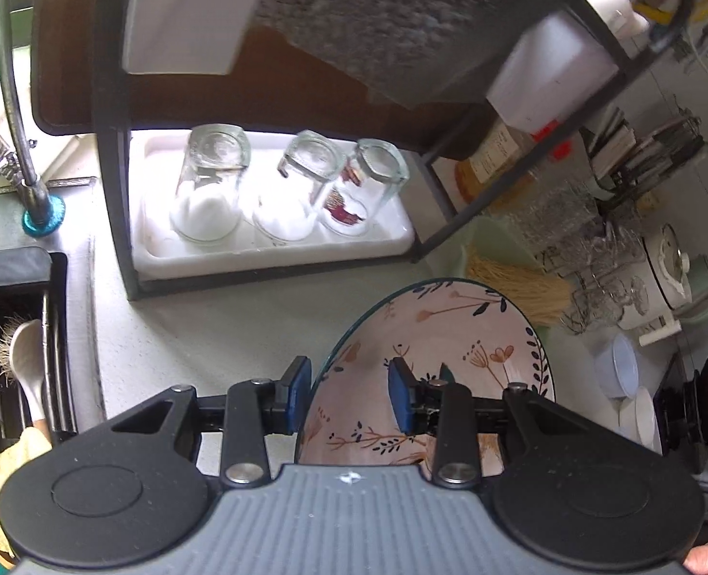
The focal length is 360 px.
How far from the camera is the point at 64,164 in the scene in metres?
0.245

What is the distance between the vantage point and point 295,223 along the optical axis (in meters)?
0.323

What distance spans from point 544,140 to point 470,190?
0.247 meters

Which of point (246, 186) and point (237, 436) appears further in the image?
point (246, 186)

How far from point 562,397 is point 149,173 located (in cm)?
56.8

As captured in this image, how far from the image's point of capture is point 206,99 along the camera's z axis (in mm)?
204

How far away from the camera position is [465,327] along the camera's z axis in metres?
0.218

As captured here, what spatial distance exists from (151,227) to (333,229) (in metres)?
0.165

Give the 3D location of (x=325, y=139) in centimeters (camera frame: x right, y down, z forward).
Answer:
(-2.3, -12.1, 27.8)

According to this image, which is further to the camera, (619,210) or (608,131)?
(619,210)

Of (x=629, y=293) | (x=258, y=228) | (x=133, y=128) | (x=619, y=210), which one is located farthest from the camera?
(x=619, y=210)

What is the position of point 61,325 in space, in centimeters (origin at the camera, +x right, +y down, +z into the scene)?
(-22.5, 3.1, 21.0)

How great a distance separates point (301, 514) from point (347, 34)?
0.533ft

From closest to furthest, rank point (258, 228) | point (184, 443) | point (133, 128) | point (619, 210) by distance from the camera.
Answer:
point (184, 443) < point (133, 128) < point (258, 228) < point (619, 210)

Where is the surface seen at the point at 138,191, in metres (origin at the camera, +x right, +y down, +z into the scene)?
(-0.181, -0.080, 0.257)

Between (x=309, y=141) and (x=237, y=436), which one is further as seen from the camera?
(x=309, y=141)

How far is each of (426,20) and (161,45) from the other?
0.109 metres

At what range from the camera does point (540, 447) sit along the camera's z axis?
0.209ft

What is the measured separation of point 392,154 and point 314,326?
0.168 meters

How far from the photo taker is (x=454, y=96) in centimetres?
19.5

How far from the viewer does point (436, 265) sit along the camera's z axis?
0.413 m

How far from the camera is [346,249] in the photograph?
33.1cm

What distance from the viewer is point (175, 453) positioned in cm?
6.2
